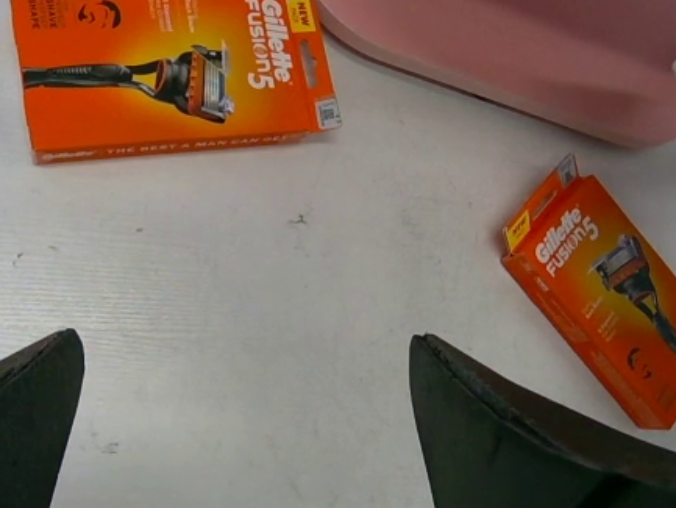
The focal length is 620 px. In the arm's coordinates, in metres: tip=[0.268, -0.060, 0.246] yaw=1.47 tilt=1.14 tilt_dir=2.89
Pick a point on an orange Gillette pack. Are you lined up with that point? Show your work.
Orange Gillette pack: at (578, 257)
Going straight down, the gripper lands at: (143, 383)
Offset right in the picture ~ 0.306 m
Offset up in the picture ~ 0.099 m
Picture right, in the arm's axes = (cos(yaw), sin(yaw)) = (cos(1.47), sin(1.47)) = (0.101, 0.995)
Picture up, in the arm's axes = (-sin(yaw), cos(yaw)) = (-0.995, 0.101)
Move = offset right * picture right + offset up * picture up = 0.306 * (0.101, 0.995) + 0.099 * (-0.995, 0.101) = (-0.068, 0.314) m
Target = tip + move = (0.268, -0.060) + (-0.068, 0.314) = (0.200, 0.254) m
Length of the move = sqrt((-0.068)**2 + 0.314**2) = 0.321 m
Lined up (within 0.02 m)? 0.321 >= 0.02, so no
